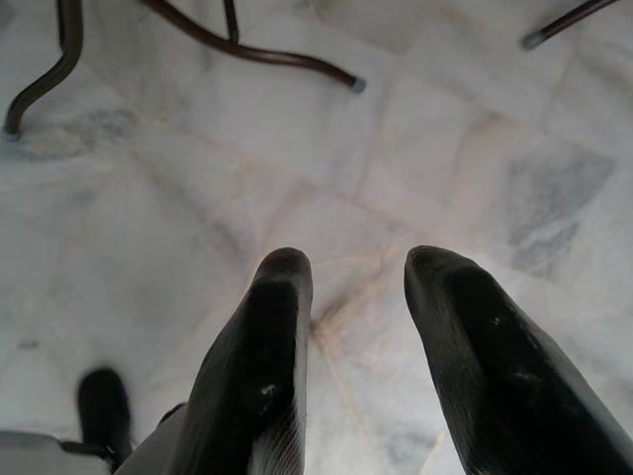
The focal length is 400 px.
ok so point [552, 267] and point [514, 30], which one is further away from the camera in this shot Point [514, 30].
please estimate depth for point [368, 78]
(Unit: centimeters) Roughly 75.5 cm.
Can you measure point [321, 29] to point [105, 91] (centimeters)? Roughly 44.1 cm.
